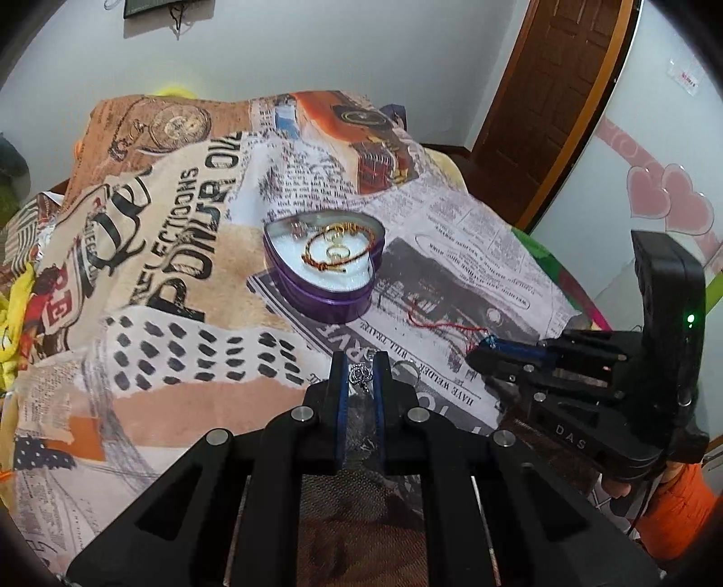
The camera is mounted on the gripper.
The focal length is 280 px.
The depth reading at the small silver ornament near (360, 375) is 7 inches.
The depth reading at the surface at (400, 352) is 7 inches.
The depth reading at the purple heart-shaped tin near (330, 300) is 7 inches.
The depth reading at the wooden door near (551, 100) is 45 inches.
